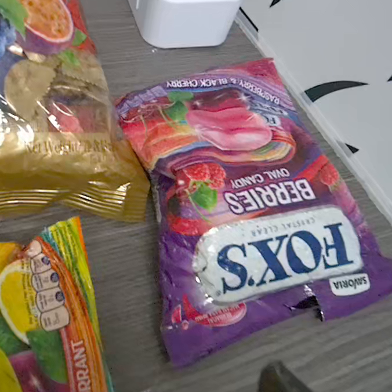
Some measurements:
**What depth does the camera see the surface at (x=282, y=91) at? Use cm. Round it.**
27 centimetres

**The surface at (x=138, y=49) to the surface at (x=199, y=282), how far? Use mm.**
189 millimetres

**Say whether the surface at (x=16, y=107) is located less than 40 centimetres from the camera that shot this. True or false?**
True

